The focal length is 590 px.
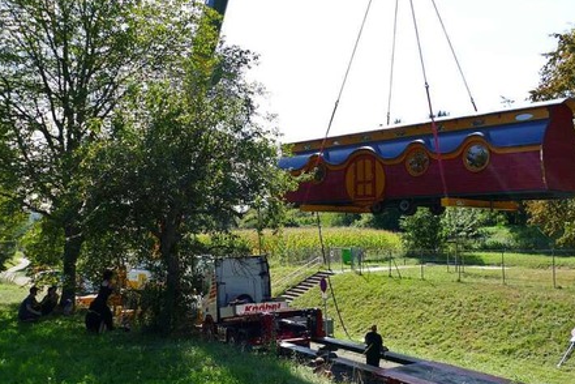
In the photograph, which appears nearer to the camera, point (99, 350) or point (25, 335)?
point (99, 350)

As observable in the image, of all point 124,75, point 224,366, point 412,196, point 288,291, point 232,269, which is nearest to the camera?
point 224,366

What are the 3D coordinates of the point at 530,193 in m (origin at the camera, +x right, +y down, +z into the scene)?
(5.09, 0.04, 12.19)

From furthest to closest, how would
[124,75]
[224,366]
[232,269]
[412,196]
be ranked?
1. [124,75]
2. [232,269]
3. [412,196]
4. [224,366]

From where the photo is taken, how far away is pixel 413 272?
29766 mm

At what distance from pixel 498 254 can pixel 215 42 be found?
28.5m

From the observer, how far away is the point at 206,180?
1331cm

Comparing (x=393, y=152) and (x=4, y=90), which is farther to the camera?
(x=4, y=90)

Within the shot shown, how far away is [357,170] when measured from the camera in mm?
14529

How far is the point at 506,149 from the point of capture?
39.7 feet

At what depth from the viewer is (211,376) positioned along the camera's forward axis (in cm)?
943

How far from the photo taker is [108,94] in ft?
66.6

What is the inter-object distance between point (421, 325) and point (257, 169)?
12152mm

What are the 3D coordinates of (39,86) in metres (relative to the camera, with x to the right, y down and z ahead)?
(-8.06, -3.42, 19.57)

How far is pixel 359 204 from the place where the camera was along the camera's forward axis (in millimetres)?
14729

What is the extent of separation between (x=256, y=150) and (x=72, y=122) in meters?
8.75

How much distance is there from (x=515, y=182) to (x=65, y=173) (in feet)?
36.7

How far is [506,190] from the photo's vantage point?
12174 millimetres

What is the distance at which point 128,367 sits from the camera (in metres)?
10.3

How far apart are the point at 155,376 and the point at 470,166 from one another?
7.66 metres

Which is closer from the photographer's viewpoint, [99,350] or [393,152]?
[99,350]

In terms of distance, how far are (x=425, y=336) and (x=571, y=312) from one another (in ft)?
17.1

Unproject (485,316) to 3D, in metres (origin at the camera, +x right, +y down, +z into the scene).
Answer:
(7.47, 4.69, 21.94)
